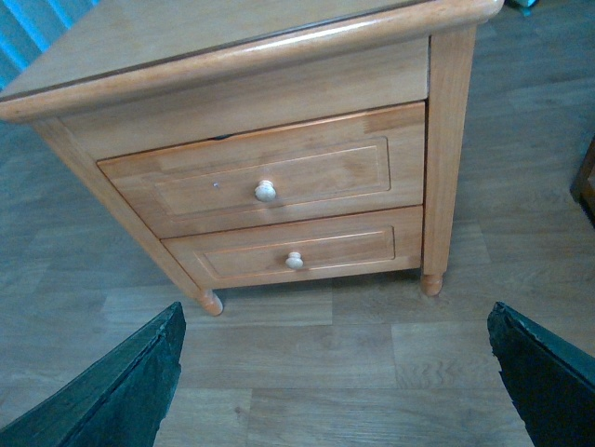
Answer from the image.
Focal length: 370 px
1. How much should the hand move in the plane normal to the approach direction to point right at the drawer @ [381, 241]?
right by 4.2 in; down by 8.2 in
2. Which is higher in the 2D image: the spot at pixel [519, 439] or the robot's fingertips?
the robot's fingertips
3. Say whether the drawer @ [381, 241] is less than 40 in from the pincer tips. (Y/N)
Y
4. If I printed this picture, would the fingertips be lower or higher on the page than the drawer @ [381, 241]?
lower
